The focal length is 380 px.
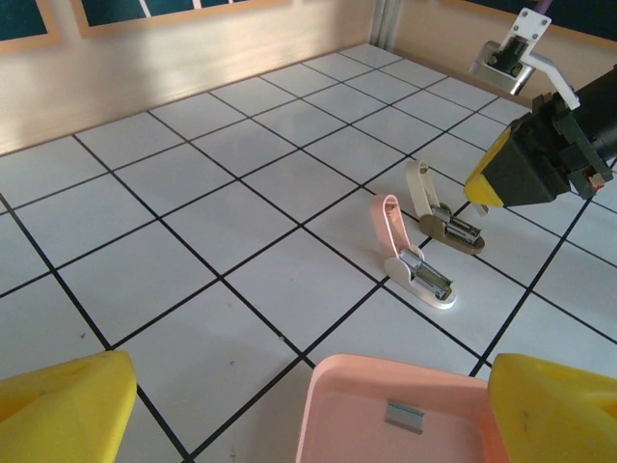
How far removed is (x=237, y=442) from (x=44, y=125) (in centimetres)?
42.1

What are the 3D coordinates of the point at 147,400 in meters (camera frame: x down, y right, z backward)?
(0.112, -0.107, -0.254)

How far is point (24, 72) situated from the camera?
40.3cm

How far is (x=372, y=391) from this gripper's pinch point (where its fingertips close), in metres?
0.19

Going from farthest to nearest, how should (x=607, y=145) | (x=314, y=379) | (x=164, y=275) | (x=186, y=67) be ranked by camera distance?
(x=186, y=67) > (x=164, y=275) > (x=607, y=145) > (x=314, y=379)

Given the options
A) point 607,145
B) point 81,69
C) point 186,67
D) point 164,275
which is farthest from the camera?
point 186,67

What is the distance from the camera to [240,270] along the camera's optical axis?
1.113ft

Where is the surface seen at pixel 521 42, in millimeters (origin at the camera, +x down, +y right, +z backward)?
(-133, 149, -263)

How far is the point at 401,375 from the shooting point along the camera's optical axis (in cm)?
24.1

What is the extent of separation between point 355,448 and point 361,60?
671 mm

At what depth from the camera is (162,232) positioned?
36.3 centimetres

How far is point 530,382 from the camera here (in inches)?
3.09

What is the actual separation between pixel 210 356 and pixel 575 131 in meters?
0.30

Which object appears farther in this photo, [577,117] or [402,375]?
[577,117]

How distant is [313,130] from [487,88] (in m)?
0.39

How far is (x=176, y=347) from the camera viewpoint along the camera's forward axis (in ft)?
0.93

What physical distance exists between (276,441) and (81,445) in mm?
194

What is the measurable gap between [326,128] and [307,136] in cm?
3.6

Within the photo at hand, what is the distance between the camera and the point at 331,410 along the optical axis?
0.26 meters

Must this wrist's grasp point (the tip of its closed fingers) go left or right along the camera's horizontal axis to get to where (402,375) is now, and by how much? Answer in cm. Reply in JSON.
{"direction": "right", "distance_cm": 5.9}

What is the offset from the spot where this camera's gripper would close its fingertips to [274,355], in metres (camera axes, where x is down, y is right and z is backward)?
(0.057, -0.026, -0.191)

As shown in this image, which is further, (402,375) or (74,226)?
(74,226)

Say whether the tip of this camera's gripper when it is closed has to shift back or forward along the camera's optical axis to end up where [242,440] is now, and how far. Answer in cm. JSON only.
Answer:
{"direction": "forward", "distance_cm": 14.8}

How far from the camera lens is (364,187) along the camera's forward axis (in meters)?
0.44

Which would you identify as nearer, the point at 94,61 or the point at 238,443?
the point at 238,443

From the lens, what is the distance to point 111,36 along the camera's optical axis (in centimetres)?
44.5

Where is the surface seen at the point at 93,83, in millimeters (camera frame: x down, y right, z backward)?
(-182, -259, -458)
